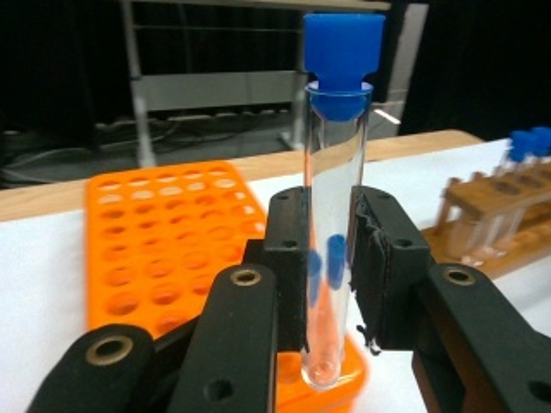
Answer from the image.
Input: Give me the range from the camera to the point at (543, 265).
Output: That's 33.1 centimeters.
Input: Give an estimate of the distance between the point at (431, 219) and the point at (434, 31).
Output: About 122.9 centimeters apart.
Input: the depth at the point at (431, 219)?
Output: Somewhere near 38.4 centimeters.
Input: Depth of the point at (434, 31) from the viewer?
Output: The camera is 133.4 centimeters from the point at (434, 31).
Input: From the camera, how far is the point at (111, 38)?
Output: Its depth is about 185.4 centimeters.
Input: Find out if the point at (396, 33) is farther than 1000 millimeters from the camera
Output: yes
